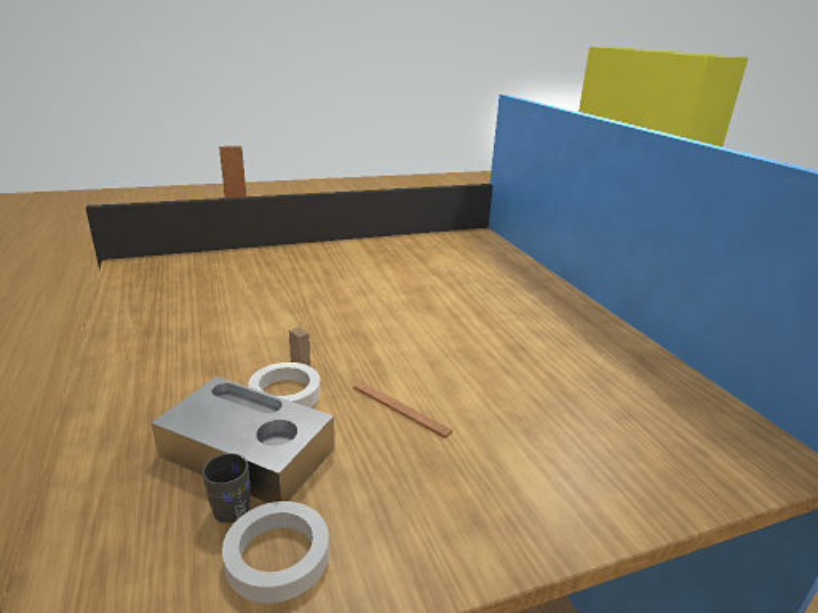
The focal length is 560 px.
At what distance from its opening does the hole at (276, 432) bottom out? 2.0 cm
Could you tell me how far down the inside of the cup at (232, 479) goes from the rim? 6.0 cm
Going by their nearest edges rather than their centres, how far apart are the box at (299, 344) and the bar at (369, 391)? 9.8 cm
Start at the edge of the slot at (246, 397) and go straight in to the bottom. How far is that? 1.4 cm
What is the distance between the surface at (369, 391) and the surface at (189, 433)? 27.6 cm
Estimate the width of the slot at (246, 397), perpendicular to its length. 3.3 cm
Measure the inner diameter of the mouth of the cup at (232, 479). 4.5 cm
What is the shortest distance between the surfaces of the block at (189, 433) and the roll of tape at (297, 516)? 1.1 cm
